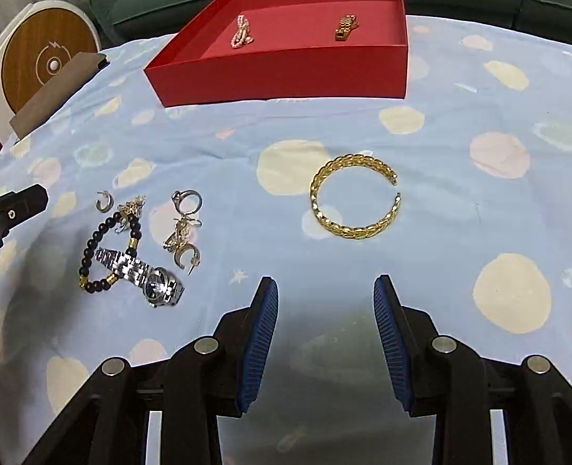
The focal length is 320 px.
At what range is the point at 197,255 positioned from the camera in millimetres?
203

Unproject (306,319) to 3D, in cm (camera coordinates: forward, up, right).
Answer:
(16.6, -4.6, 1.0)

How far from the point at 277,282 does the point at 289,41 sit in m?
0.279

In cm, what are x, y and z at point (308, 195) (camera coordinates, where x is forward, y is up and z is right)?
(20.6, 2.3, 1.4)

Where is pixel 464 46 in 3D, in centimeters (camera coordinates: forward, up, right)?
(25.5, 19.1, 18.2)

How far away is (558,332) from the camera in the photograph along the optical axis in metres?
0.122

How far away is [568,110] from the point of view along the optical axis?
0.187 metres

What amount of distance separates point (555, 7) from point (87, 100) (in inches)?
41.61

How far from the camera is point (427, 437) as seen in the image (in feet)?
0.394

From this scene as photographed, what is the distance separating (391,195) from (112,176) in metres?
0.241

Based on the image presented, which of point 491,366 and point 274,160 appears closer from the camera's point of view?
point 491,366

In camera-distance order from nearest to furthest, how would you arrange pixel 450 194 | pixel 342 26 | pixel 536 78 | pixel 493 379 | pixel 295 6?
pixel 493 379 → pixel 450 194 → pixel 536 78 → pixel 342 26 → pixel 295 6

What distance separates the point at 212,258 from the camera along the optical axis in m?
0.200

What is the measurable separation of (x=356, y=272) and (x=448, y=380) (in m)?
0.109

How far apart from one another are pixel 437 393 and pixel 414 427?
84 millimetres

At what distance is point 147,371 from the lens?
0.080 meters

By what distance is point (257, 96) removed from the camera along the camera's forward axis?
265 mm

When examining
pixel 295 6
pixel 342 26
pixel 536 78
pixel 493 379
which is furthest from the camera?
pixel 295 6

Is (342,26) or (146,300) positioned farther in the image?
(342,26)

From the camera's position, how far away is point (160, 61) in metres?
0.278

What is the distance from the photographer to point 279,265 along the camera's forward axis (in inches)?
7.34

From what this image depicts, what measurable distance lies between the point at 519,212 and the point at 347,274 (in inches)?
4.56

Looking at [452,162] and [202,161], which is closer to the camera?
[452,162]
